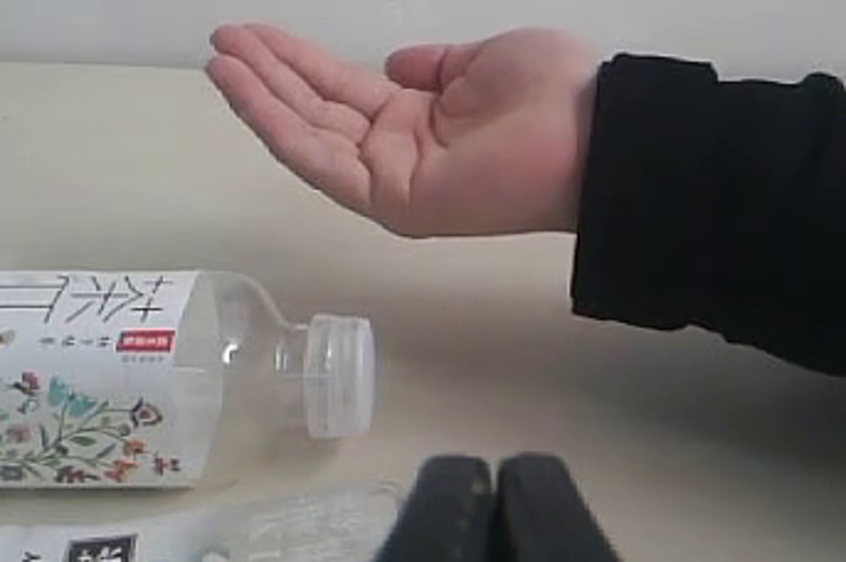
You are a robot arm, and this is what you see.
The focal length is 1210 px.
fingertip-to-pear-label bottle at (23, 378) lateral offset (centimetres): left by 13.8
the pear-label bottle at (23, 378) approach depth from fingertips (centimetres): 23.0
